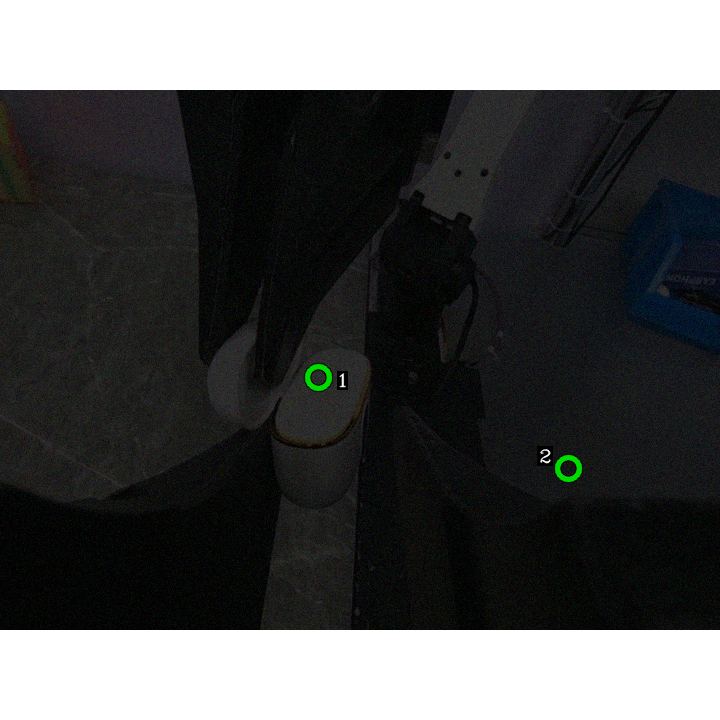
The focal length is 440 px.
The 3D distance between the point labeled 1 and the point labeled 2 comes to 37 cm.
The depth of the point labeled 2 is 42 cm.
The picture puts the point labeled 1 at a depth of 13 cm.
